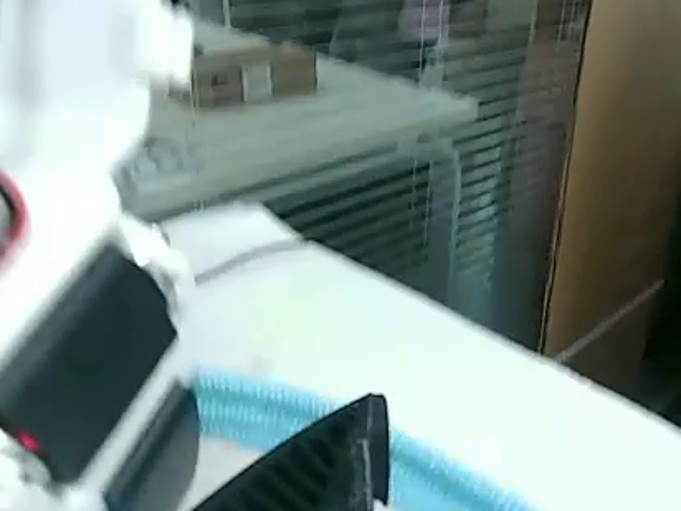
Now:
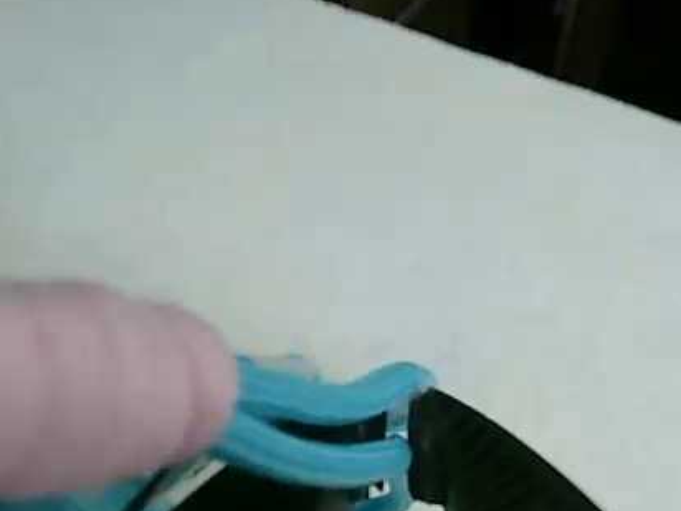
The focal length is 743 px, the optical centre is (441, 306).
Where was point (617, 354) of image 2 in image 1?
out of view
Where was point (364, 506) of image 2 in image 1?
on the gripper
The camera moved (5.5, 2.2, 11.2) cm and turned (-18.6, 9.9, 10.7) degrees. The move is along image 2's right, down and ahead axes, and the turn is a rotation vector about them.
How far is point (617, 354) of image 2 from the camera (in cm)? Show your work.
Match in image 1: out of view, so can't triangulate
Depth ≈ 26.1 cm
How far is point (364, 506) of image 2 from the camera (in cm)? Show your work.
Match in image 1: it moves with the camera, so can't triangulate
Depth ≈ 13.4 cm
